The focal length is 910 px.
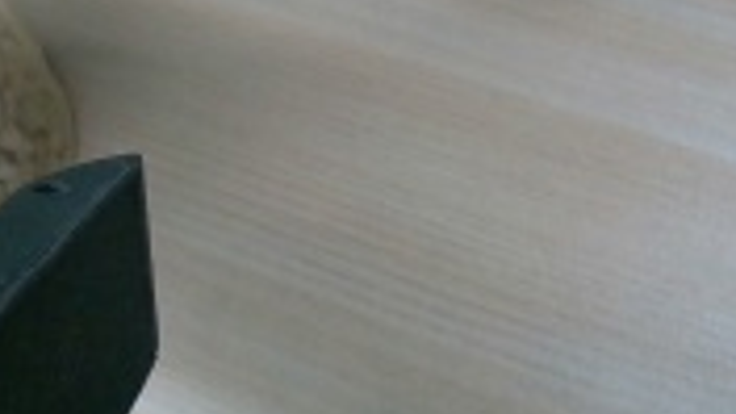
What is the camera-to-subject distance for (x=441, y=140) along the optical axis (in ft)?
0.545

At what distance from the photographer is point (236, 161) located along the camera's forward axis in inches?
6.66

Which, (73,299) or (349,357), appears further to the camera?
(349,357)

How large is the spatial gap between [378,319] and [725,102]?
76mm

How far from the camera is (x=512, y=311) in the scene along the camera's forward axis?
0.147m

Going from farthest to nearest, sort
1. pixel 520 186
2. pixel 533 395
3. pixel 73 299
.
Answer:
pixel 520 186 → pixel 533 395 → pixel 73 299

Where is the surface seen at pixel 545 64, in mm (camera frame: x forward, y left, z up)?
(173, -35, 28)

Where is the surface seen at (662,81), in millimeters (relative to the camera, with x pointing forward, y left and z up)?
(168, -56, 24)

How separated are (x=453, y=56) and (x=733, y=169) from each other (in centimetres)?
5.7

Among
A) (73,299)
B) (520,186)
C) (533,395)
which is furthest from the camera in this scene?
(520,186)

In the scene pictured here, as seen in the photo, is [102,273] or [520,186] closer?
[102,273]

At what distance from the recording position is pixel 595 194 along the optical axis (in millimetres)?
156

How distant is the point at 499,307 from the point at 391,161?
35 mm

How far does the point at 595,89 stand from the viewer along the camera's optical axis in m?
0.168

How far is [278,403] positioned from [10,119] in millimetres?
63

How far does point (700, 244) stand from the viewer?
0.488ft

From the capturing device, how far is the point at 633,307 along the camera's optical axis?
0.475 feet

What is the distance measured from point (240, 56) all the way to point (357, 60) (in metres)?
0.024

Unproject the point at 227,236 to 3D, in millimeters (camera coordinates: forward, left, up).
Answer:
(161, 24, -5)

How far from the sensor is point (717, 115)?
16.2 centimetres

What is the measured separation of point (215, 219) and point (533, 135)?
0.059m

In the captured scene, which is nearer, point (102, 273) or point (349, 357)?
point (102, 273)

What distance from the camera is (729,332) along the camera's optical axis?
5.53 inches
